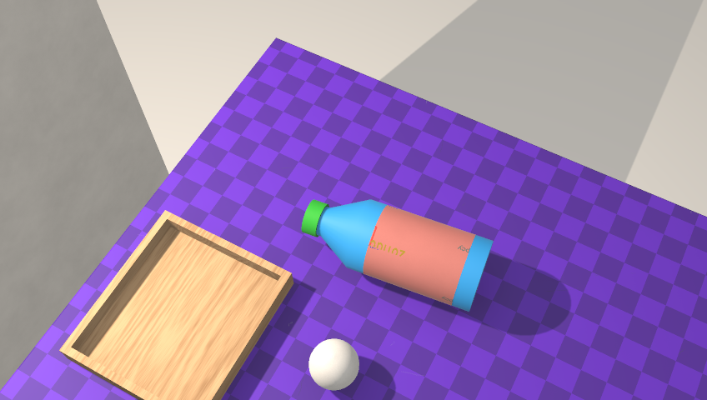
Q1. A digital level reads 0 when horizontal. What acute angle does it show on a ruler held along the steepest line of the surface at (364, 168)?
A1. 0°

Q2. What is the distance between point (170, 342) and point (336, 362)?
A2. 5.7 inches

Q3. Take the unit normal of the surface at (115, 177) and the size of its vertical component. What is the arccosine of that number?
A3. 90°

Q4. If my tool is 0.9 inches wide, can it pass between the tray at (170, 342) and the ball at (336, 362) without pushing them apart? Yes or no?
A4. yes

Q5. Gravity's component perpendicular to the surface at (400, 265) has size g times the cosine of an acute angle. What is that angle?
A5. 51°

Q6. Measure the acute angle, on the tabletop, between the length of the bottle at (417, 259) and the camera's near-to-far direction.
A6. 67°

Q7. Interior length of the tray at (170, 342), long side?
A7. 5.2 inches

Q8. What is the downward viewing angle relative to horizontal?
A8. 60°

